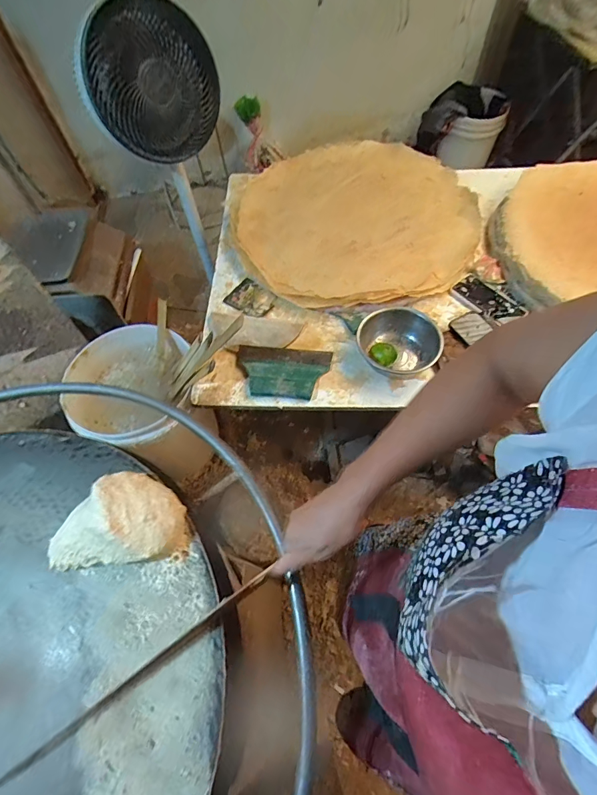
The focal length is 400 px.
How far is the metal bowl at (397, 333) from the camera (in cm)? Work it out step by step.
Edges: (356, 342), (444, 342)
True size ≈ 17.9 cm
Apparent size = 444 - 356 = 88 px
Distance from the camera = focal length · true size / apparent size = 400 · 17.9 / 88 = 81.4 cm
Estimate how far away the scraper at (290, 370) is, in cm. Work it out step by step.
Edges: (236, 361), (330, 367)
True size ≈ 19.4 cm
Apparent size = √((330 - 236)² + (367 - 361)²) = 94 px
Distance from the camera = focal length · true size / apparent size = 400 · 19.4 / 94 = 82.6 cm
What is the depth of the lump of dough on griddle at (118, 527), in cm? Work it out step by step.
Edges: (47, 547), (189, 529)
True size ≈ 17.5 cm
Apparent size = √((189 - 47)² + (547 - 529)²) = 143 px
Distance from the camera = focal length · true size / apparent size = 400 · 17.5 / 143 = 49.0 cm
